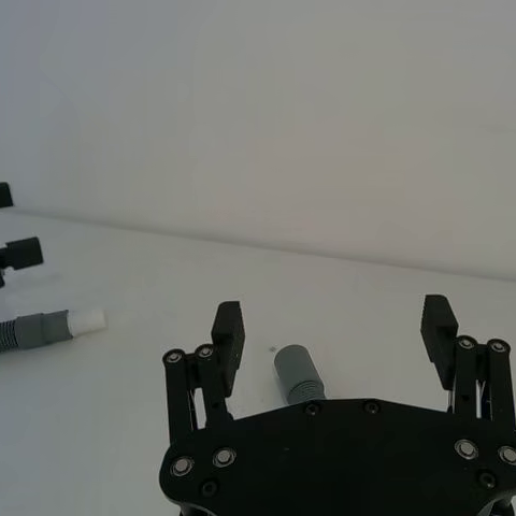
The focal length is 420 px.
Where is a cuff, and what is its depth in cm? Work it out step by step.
Position in the image: (296, 373)
Edge pixels: (278, 378), (316, 369)
Apparent size = sqrt((316 - 278)**2 + (378 - 369)**2) = 39 px
Physical size ~ 2.5 cm
Depth = focal length * physical size / apparent size = 420 * 2.5 / 39 = 26.9 cm
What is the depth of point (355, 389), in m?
0.295
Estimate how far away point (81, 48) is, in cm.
38.4
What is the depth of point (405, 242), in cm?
40.9
